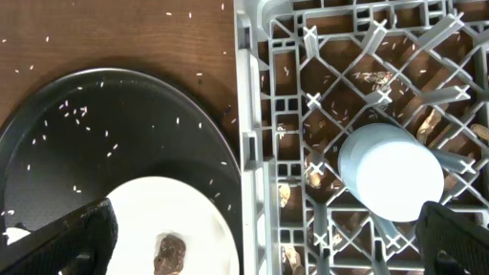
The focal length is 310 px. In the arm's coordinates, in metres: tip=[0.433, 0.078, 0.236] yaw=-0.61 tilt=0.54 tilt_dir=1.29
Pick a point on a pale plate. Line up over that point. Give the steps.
Pale plate: pixel (161, 207)
Where the gripper would land: (304, 154)
Error right in the image ≈ -0.162 m
Error up in the image ≈ -0.065 m
Image right, in the arm's axes = (cos(yaw), sin(yaw)) = (cos(-0.61), sin(-0.61)) = (0.820, -0.573)
Image up, in the arm's axes = (-sin(yaw), cos(yaw)) = (0.573, 0.820)
Move = error right · image right + error up · image up = -0.162 · (0.820, -0.573) + (-0.065) · (0.573, 0.820) = (-0.170, 0.040) m
Goal = tip + move = (0.433, 0.078) + (-0.170, 0.040) = (0.263, 0.118) m
Distance to move = √((-0.170)² + 0.040²) = 0.175 m
Already lined up (within 0.02 m)? 0.175 ≥ 0.02, so no
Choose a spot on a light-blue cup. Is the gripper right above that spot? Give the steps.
Light-blue cup: pixel (391, 171)
Where the gripper would land: (304, 154)
Error right in the image ≈ 0.064 m
Error up in the image ≈ -0.001 m
Image right, in the arm's axes = (cos(yaw), sin(yaw)) = (cos(-0.61), sin(-0.61)) = (0.820, -0.573)
Image up, in the arm's axes = (-sin(yaw), cos(yaw)) = (0.573, 0.820)
Move = error right · image right + error up · image up = 0.064 · (0.820, -0.573) + (-0.001) · (0.573, 0.820) = (0.052, -0.037) m
Goal = tip + move = (0.433, 0.078) + (0.052, -0.037) = (0.485, 0.041) m
Distance to move = √(0.052² + (-0.037)²) = 0.064 m
Lined up (within 0.02 m)? 0.064 ≥ 0.02, so no
